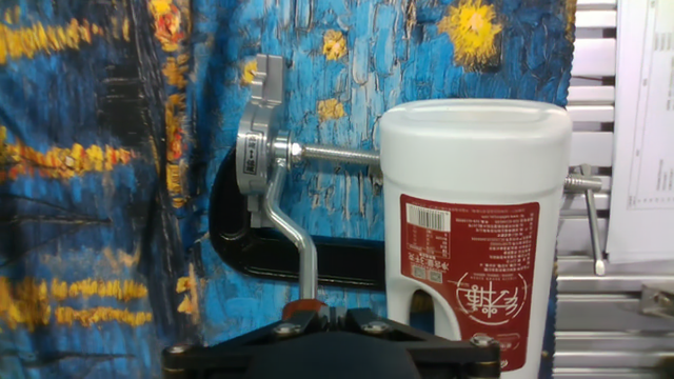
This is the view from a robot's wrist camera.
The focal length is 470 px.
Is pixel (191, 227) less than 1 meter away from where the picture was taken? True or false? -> True
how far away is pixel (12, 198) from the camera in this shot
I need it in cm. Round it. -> 45 centimeters
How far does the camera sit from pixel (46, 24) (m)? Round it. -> 0.41 meters
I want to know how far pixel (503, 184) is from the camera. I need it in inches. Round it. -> 12 inches
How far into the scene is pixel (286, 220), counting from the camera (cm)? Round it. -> 39 centimeters
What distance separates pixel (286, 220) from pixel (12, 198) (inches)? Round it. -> 11 inches
